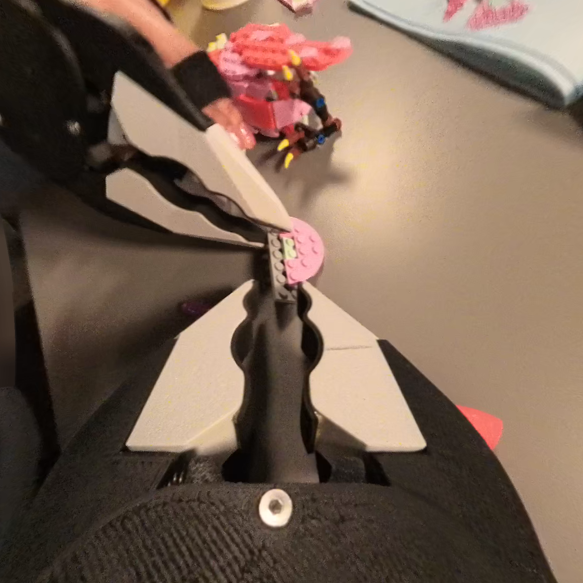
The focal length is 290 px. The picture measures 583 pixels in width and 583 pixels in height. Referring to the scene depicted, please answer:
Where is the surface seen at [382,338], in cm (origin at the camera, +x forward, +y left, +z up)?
(14.4, -4.5, -2.4)

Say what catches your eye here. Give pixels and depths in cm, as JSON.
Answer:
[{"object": "small brick assembly", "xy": [290, 260], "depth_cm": 15.5}, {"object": "open booklet", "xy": [528, 34], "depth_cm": 18.0}, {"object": "table", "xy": [454, 264], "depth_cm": 15.0}]

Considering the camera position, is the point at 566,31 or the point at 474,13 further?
the point at 474,13

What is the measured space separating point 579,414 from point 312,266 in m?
0.126

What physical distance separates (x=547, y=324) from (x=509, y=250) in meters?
0.038

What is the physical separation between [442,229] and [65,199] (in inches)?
12.32

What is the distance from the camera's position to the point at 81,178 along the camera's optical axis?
0.157 metres

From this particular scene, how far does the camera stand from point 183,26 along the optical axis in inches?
12.81

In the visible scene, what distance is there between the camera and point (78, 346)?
0.190 m

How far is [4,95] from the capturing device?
0.130 m

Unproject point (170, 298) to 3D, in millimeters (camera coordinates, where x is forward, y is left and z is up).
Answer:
(186, 81, -5)

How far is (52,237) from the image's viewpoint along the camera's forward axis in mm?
244

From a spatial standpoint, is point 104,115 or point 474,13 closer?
point 104,115

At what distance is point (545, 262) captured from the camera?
0.140m

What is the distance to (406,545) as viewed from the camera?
44mm

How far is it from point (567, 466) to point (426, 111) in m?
0.198

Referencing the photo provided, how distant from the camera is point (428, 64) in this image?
0.207m

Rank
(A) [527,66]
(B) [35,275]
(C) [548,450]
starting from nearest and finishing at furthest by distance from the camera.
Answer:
(C) [548,450] < (A) [527,66] < (B) [35,275]
